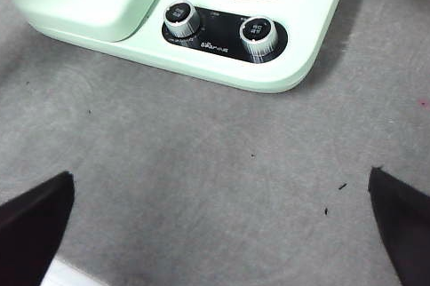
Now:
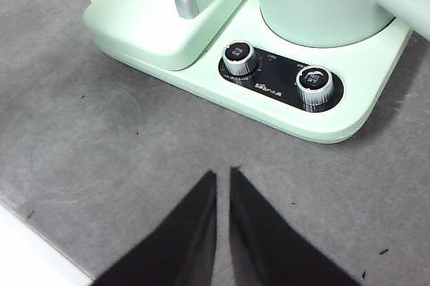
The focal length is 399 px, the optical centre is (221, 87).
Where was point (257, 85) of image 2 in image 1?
[202, 44]
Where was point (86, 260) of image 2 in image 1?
hidden
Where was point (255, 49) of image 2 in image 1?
[196, 8]
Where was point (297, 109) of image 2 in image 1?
[245, 63]
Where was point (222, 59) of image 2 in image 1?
[164, 22]
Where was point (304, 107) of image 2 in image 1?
[251, 59]
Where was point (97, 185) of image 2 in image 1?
[55, 169]
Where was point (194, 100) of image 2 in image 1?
[144, 70]
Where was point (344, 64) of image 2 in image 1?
[285, 11]
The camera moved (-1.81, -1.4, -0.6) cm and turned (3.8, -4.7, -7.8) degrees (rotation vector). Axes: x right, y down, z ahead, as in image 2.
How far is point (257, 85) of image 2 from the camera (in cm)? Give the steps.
In image 1: (202, 44)
Lens distortion: small
Without the rotation = (202, 44) rotated by (-3.8, 4.7, 7.8) degrees = (239, 71)
Shift in x = 239 - 257 = -18 px
Pixels from centre = 239 - 221 = 18 px
Depth = (focal length × move right - pixels from centre × move ahead) / shift = (399 × (-1.81) - 18 × (-0.6)) / (-18) = (-722.19 - (-10.8)) / (-18) = -711.39 / (-18) = 39.5 cm
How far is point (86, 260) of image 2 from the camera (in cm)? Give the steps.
In image 1: hidden, so can't triangulate
Estimated depth ≈ 39.8 cm
